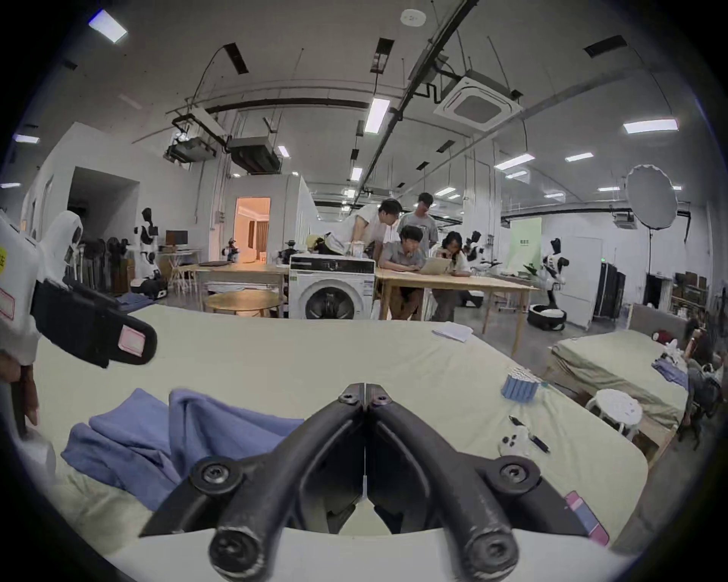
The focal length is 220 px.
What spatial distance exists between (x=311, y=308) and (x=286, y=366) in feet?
3.063

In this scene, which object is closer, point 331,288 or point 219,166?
point 331,288

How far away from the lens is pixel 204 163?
425.4 centimetres

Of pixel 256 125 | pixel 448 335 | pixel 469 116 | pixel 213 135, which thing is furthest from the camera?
pixel 256 125

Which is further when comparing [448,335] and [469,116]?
[469,116]

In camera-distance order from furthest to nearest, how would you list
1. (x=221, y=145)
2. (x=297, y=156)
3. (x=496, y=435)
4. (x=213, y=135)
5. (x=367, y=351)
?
(x=297, y=156) → (x=221, y=145) → (x=213, y=135) → (x=367, y=351) → (x=496, y=435)

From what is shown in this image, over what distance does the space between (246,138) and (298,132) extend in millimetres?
2910

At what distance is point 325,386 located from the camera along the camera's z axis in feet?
1.571

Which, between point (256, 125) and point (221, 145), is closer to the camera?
point (221, 145)

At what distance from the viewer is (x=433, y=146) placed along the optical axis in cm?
655.9

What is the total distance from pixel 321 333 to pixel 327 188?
8760mm

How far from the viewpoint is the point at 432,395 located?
0.466 meters

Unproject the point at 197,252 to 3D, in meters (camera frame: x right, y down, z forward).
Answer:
(-4.289, -1.004, 4.419)

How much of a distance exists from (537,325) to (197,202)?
26.988 ft

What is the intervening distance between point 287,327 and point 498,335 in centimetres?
268.1

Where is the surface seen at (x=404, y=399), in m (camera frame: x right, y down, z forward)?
(0.092, 0.249, 0.448)

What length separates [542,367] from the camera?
5.112 feet

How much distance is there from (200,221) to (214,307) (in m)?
5.051

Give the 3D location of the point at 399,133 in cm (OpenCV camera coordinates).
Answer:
(118.5, -528.6, 590.3)

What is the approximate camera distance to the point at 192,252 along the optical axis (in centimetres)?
403.9

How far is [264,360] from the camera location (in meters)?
0.557

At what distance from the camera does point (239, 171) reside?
17.441ft

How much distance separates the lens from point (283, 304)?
171.8cm
